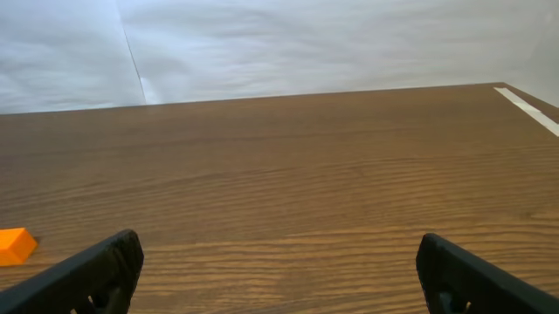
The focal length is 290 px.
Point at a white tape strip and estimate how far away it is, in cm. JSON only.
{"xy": [528, 110], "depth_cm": 52.8}
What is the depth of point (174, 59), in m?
0.56
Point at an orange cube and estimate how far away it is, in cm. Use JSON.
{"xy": [14, 246], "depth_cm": 28.3}
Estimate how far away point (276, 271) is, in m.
0.27
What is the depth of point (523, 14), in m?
0.57
